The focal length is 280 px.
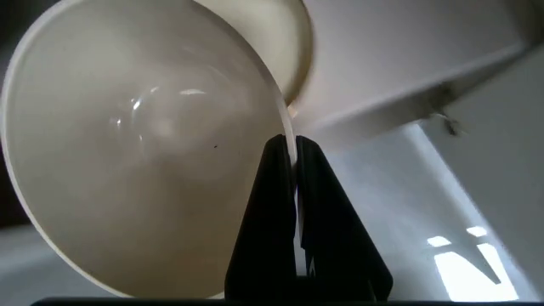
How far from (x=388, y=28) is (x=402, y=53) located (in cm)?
2.2

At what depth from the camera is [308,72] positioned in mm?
232

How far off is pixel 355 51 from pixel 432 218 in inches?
19.79

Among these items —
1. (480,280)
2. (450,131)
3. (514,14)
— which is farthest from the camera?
(480,280)

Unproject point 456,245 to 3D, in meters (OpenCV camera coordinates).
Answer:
(0.380, 0.191, 0.566)

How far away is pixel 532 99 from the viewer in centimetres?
22.1

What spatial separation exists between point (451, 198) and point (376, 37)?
19.62 inches

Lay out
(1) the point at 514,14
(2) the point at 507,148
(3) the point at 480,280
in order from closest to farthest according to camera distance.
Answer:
1. (1) the point at 514,14
2. (2) the point at 507,148
3. (3) the point at 480,280

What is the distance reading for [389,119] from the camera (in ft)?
1.664

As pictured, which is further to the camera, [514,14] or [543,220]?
[543,220]

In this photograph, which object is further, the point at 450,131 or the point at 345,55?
the point at 450,131

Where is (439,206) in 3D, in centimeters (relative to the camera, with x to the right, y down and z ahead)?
(35.3, 11.3, 58.1)

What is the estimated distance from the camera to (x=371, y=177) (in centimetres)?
62.5

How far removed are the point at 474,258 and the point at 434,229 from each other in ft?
0.288

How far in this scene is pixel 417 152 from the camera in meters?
0.602

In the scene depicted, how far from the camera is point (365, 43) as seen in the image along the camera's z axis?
0.722 feet

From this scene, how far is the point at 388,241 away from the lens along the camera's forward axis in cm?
60.4

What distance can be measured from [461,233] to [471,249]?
3.5 centimetres

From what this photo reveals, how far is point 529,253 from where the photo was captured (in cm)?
36.1

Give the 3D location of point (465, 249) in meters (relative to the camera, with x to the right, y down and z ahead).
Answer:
(0.396, 0.198, 0.561)

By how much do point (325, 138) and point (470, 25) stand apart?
1.124 ft

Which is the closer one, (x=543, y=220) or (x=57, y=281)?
(x=543, y=220)

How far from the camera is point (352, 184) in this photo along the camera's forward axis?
636mm
